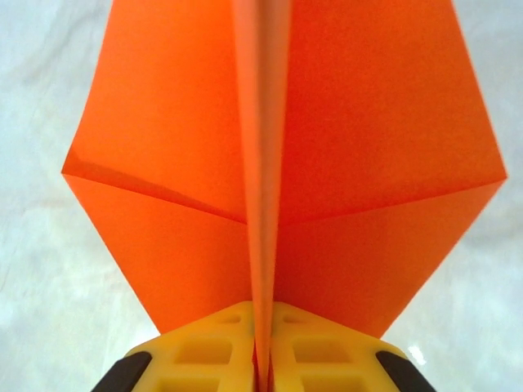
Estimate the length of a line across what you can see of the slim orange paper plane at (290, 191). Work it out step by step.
Real span ≈ 12.9 cm
Opposite edges: (73, 191), (495, 191)
Apparent span = 495 − 73 = 422 px
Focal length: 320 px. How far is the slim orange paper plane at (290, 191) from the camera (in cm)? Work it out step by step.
Depth = focal length × real span / apparent span = 320 × 12.9 / 422 = 9.8 cm
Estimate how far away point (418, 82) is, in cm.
9.2
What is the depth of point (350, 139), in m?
0.092
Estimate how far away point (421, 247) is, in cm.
9.7
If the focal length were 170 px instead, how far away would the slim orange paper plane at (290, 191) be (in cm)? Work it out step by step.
Depth = focal length × real span / apparent span = 170 × 12.9 / 422 = 5.2 cm
